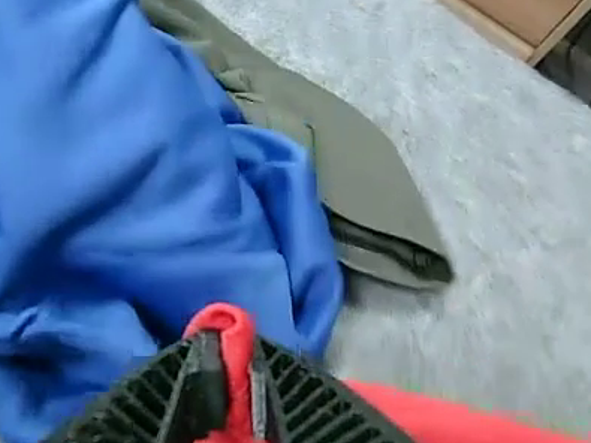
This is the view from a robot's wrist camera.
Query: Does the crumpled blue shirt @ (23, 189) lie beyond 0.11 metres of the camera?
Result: yep
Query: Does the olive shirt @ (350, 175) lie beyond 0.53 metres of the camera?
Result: nope
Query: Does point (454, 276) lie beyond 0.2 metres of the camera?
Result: yep
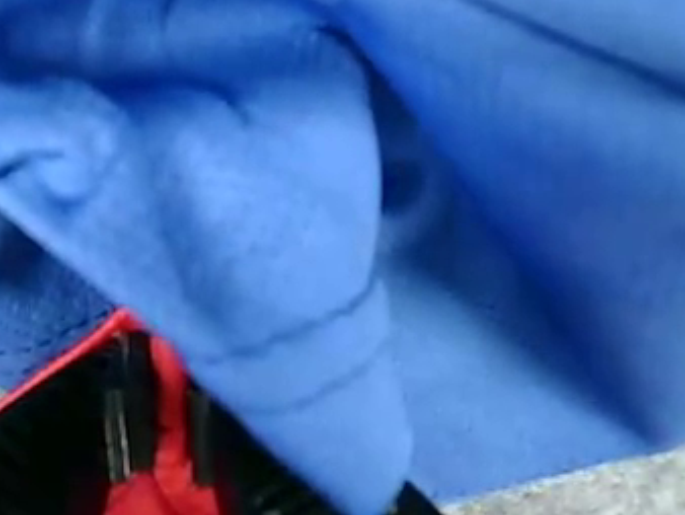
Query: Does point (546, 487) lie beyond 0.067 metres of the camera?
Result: yep
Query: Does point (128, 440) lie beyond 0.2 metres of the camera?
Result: nope
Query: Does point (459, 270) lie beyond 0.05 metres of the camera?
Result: yep
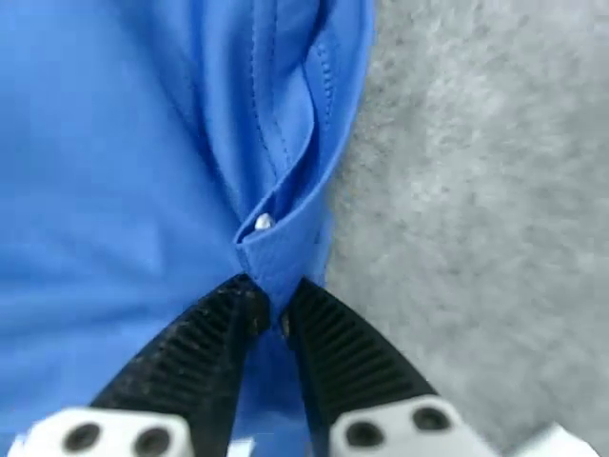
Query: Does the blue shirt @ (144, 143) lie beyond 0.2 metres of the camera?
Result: nope
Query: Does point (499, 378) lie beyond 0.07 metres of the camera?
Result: yep
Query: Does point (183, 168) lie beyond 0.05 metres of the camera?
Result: yep
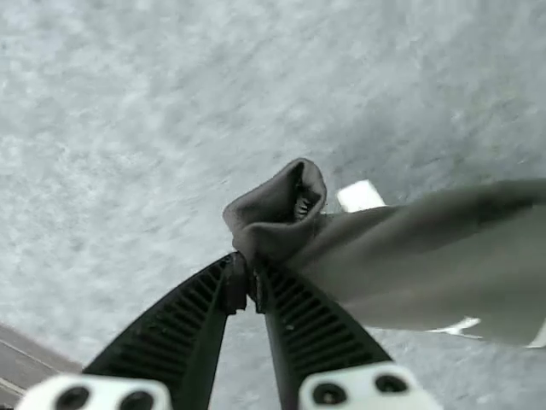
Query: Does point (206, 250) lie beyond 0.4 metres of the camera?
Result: nope
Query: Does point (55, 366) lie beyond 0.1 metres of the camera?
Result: yep
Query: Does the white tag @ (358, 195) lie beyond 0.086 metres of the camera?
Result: yep
